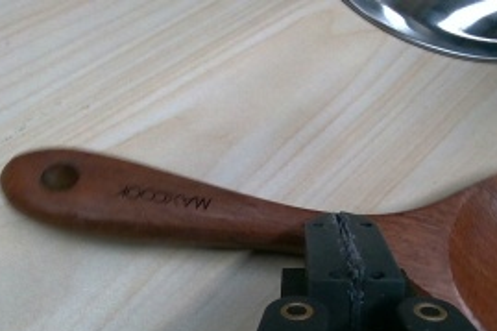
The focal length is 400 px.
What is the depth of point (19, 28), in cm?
14.0
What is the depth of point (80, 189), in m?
0.11
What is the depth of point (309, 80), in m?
0.15
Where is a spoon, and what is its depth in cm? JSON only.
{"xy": [481, 30], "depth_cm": 16.2}
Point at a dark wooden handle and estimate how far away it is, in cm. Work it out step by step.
Position in the image: (82, 189)
Edges: (152, 236), (163, 172)
Apparent size = √((163 − 152)² + (236 − 172)²) = 65 px
Actual size ≈ 1.9 cm
Distance from the camera = focal length × actual size / apparent size = 400 × 1.9 / 65 = 11.7 cm
